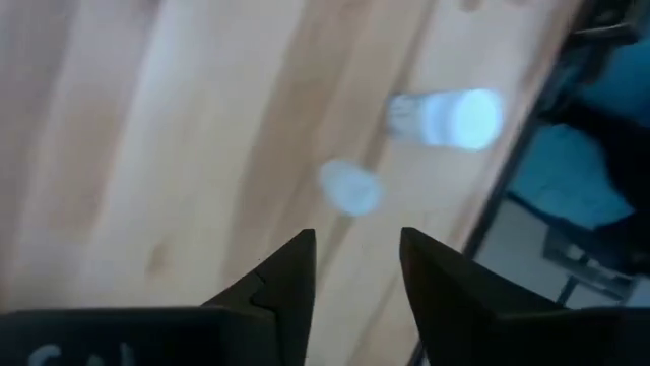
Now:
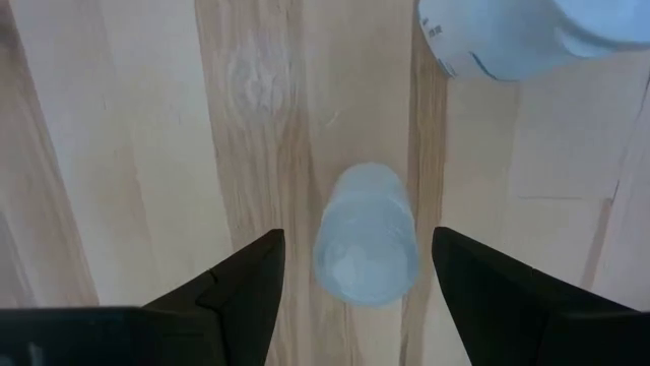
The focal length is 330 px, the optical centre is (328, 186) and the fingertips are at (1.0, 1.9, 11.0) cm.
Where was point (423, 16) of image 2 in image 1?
[397, 104]
